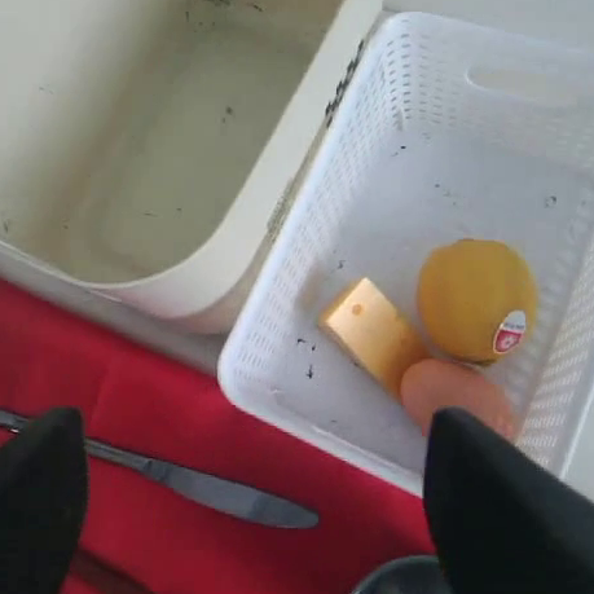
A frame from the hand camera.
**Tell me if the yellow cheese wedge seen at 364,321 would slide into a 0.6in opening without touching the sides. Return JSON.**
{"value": false}

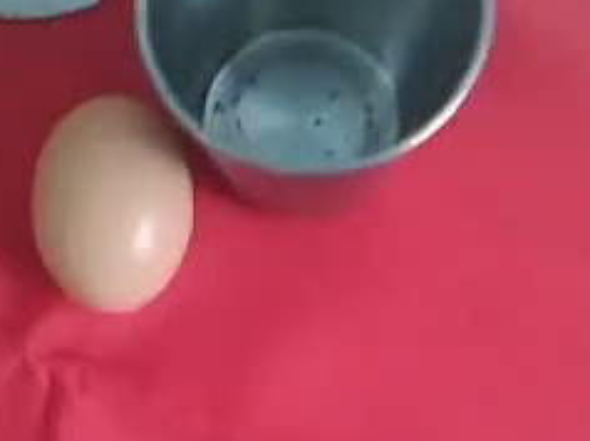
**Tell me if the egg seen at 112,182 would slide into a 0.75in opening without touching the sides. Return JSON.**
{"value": false}

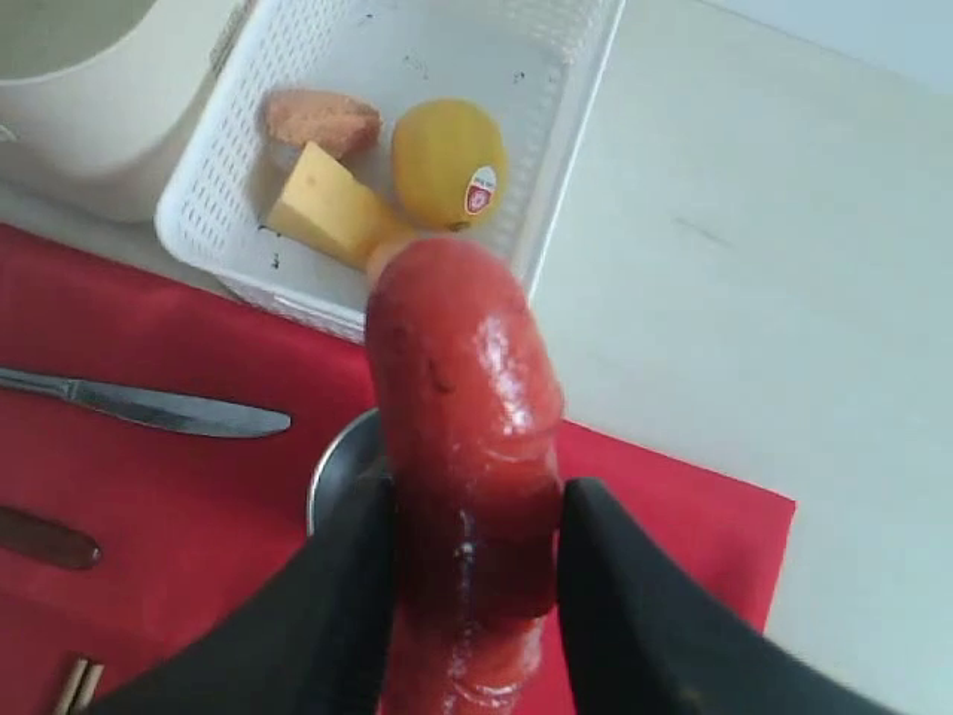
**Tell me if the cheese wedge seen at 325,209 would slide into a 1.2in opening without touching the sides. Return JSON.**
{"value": false}

